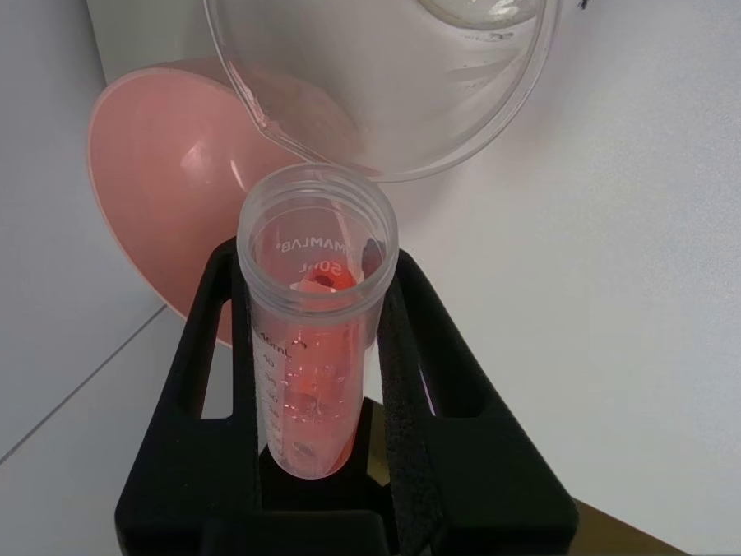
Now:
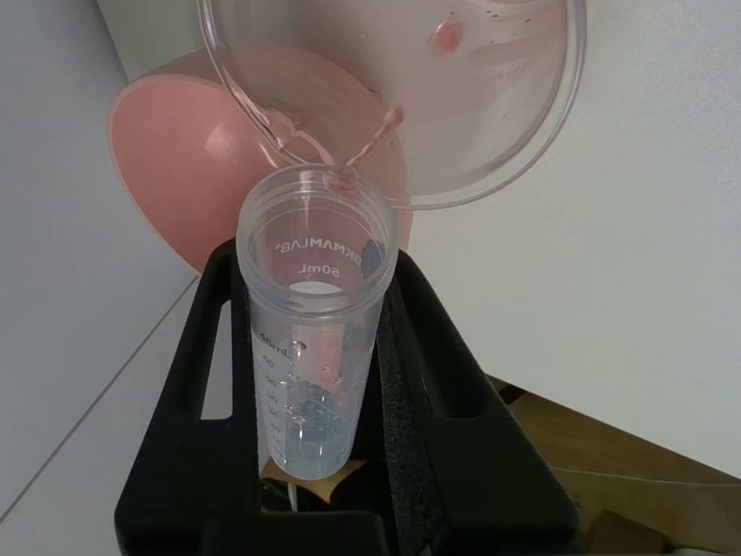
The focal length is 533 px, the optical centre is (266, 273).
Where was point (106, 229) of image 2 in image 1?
[68, 248]
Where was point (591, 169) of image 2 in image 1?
[552, 203]
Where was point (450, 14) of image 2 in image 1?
[426, 47]
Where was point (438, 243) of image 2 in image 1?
hidden
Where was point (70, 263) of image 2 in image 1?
[25, 278]
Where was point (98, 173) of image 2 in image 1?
[67, 190]
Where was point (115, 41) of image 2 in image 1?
[102, 63]
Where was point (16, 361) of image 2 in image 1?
out of view
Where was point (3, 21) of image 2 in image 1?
out of view
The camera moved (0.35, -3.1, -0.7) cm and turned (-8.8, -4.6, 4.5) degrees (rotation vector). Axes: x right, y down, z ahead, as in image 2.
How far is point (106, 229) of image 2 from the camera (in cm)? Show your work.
Same point in image 1: (68, 248)
Lens distortion: small
With the camera's turn undone = (68, 248) rotated by (8.8, 4.6, -4.5) degrees = (108, 180)
Parallax in y = 180 - 229 = -49 px
Pixels from centre = 180 - 273 = -93 px
Depth = (focal length · move down - pixels from centre · move ahead) / parallax = (533 · (-3.1) - (-93) · (-0.7)) / (-49) = (-1652.3 - 65.1) / (-49) = -1717.4 / (-49) = 35.0 cm
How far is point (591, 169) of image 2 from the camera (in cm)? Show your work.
Same point in image 1: (552, 203)
Lens distortion: small
With the camera's turn undone = (552, 203) rotated by (8.8, 4.6, -4.5) degrees = (612, 85)
Parallax in y = 85 - 169 = -84 px
Pixels from centre = 85 - 273 = -188 px
Depth = (focal length · move down - pixels from centre · move ahead) / parallax = (533 · (-3.1) - (-188) · (-0.7)) / (-84) = (-1652.3 - 131.6) / (-84) = -1783.9 / (-84) = 21.2 cm
